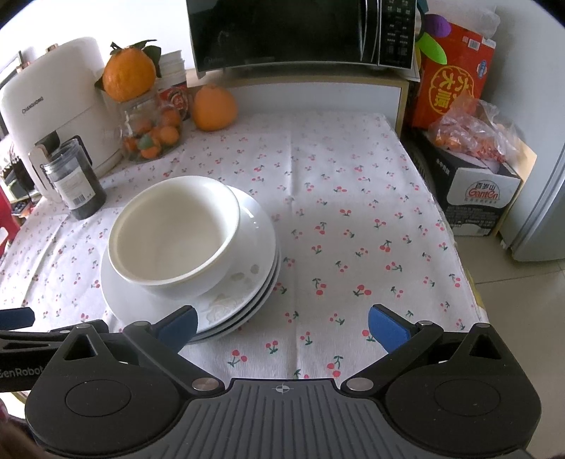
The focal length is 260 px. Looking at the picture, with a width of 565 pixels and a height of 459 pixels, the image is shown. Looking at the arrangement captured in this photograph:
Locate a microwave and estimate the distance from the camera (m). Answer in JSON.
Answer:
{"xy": [300, 31], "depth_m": 0.384}

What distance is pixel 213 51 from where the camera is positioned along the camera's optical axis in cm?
40.8

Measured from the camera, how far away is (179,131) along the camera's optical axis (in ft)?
1.48

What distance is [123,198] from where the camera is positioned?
365 millimetres

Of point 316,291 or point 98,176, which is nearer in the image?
point 316,291

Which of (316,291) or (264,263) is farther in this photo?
(316,291)

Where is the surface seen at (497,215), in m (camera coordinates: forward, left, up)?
(0.600, -0.645, 0.087)

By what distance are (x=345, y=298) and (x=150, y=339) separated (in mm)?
194

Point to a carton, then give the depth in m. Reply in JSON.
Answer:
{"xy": [473, 190], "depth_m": 0.551}

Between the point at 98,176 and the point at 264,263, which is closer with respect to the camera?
the point at 264,263

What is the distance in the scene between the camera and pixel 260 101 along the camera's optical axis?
1.751ft

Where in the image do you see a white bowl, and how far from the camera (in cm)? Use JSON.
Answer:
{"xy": [176, 232], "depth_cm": 23.7}

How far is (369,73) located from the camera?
1.619 feet

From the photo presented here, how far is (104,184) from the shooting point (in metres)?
0.40

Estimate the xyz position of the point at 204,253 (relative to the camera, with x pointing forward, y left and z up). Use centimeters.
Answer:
(22.9, 7.1, -0.9)

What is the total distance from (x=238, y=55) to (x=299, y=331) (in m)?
0.50

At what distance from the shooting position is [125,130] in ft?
1.26

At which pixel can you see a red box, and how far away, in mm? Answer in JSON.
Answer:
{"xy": [451, 81], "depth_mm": 523}

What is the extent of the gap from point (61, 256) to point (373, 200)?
461 millimetres

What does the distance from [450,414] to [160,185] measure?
0.26 meters

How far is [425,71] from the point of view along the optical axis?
52.3cm
